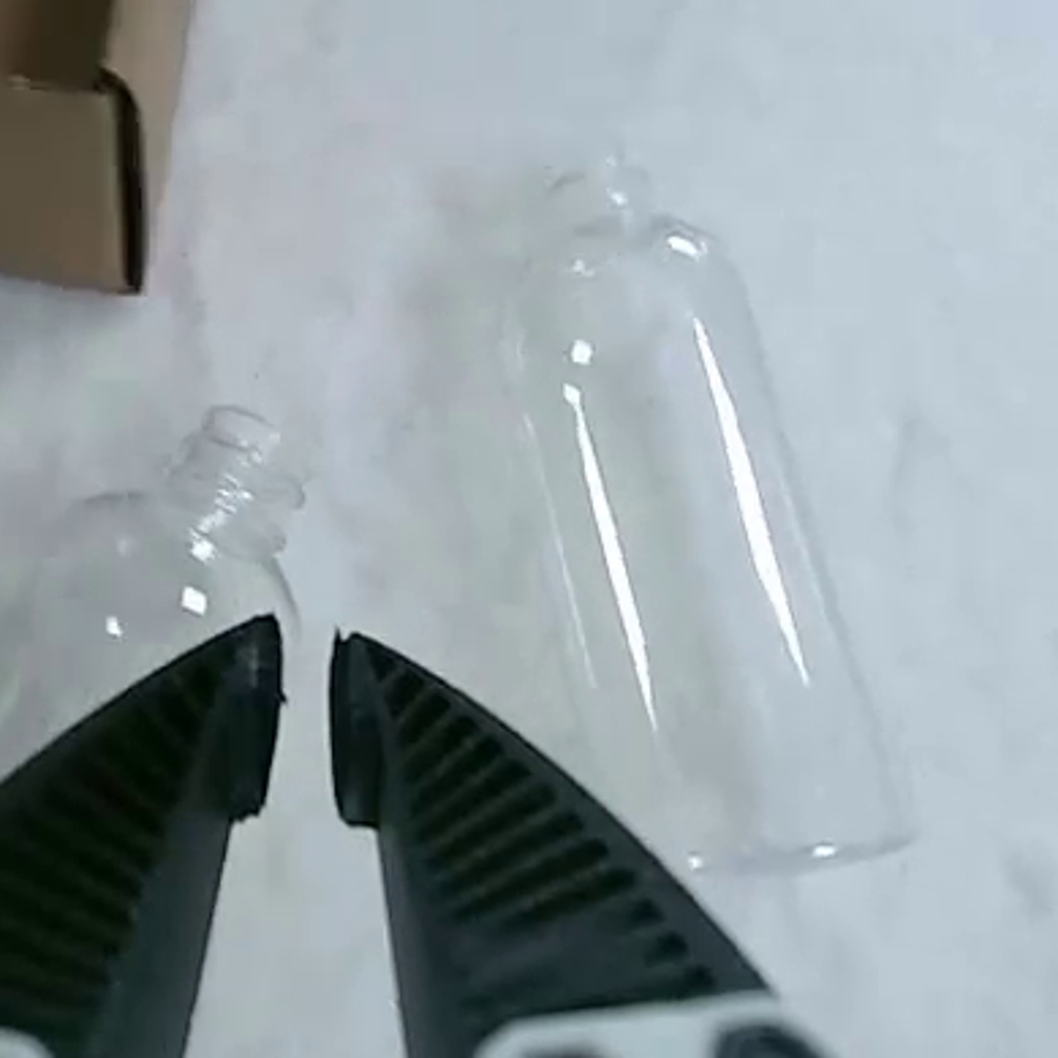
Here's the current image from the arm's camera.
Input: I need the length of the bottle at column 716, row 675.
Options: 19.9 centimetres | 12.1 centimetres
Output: 12.1 centimetres
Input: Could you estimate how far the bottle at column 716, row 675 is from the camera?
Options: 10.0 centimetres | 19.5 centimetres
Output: 19.5 centimetres
